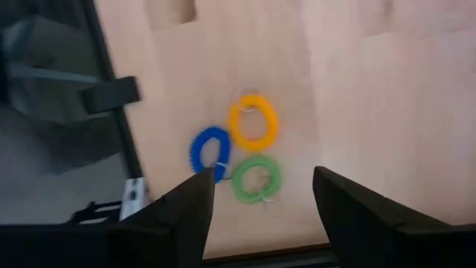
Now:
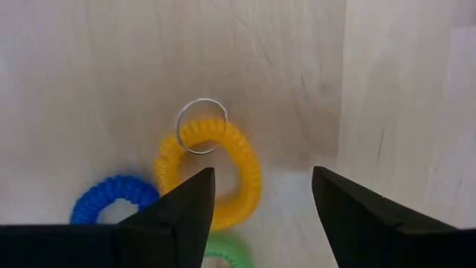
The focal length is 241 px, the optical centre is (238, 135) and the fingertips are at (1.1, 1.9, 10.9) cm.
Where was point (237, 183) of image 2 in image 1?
[267, 128]
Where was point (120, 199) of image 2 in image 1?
[212, 138]
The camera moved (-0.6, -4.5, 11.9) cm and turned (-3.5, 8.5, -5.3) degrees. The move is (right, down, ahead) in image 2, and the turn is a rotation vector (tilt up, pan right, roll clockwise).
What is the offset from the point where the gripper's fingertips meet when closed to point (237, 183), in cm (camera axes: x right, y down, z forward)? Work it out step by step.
Same point in image 1: (267, 128)
Lens distortion: small
Corrected for the turn = (267, 128) rotated by (3.5, -8.5, 5.3) degrees = (232, 114)
Disparity in y = 114 − 183 = -69 px
Pixels from centre = 114 − 135 = -21 px
Depth = (focal length × move down − pixels from centre × move ahead) ÷ disparity = (241 × (-4.5) − (-21) × 11.9) ÷ (-69) = (-1084.5 − (-249.9)) ÷ (-69) = -834.6 ÷ (-69) = 12.1 cm
Right of the camera = (x − centre x) × depth ÷ focal length = (237 − 238) × 12.1 ÷ 241 = -0.1 cm
Down from the camera = (y − centre y) × depth ÷ focal length = (183 − 135) × 12.1 ÷ 241 = 2.4 cm
From the fingertips = (right, down, depth) − fingertips = (-0.1, 2.4, 12.1) − (1.1, 1.9, 10.9) = (-1.2, 0.5, 1.2) cm
Between the fingers? maybe
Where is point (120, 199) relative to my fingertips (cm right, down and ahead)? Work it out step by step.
Same point in image 1: (212, 138)
Lens distortion: small
Corrected for the turn = (212, 138) rotated by (3.5, -8.5, 5.3) degrees = (175, 119)
Disparity in y = 119 − 199 = -80 px
Pixels from centre = 119 − 135 = -16 px
Depth = (focal length × move down − pixels from centre × move ahead) ÷ disparity = (241 × (-4.5) − (-16) × 11.9) ÷ (-80) = (-1084.5 − (-190.4)) ÷ (-80) = -894.1 ÷ (-80) = 11.2 cm
Right of the camera = (x − centre x) × depth ÷ focal length = (120 − 238) × 11.2 ÷ 241 = -5.5 cm
Down from the camera = (y − centre y) × depth ÷ focal length = (199 − 135) × 11.2 ÷ 241 = 3.0 cm
From the fingertips = (right, down, depth) − fingertips = (-5.5, 3.0, 11.2) − (1.1, 1.9, 10.9) = (-6.6, 1.1, 0.3) cm
Between the fingers? no
